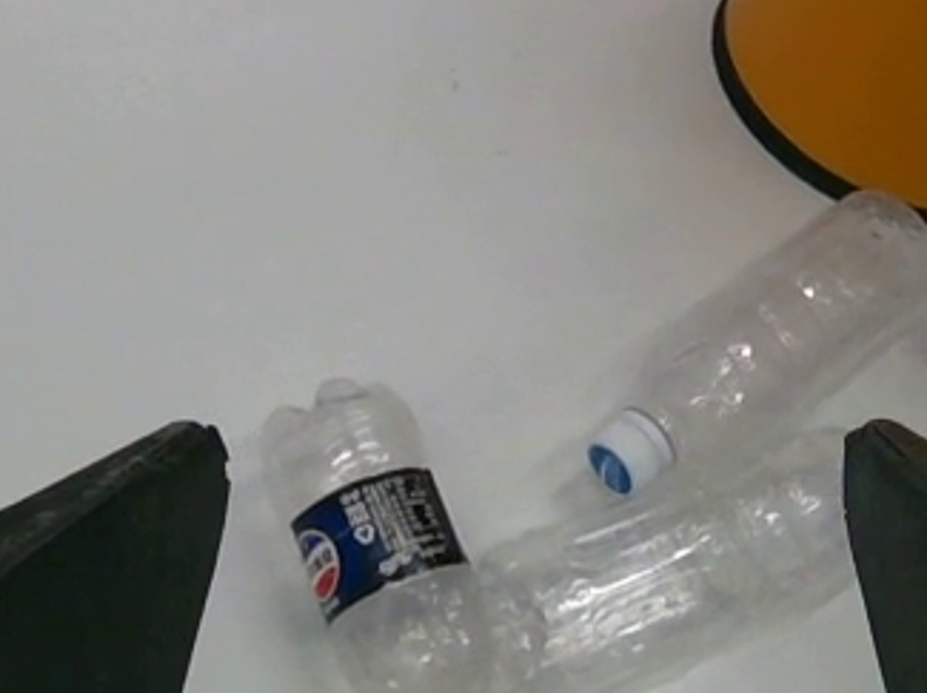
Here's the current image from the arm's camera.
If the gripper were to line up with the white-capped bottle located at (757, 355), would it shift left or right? The white-capped bottle located at (757, 355)? right.
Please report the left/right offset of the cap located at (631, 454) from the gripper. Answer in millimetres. 28 mm to the right, roughly.
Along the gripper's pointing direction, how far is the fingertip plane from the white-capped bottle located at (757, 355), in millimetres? That'd be 247 mm.
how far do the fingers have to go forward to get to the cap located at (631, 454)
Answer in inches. About 6.4 in along the axis.
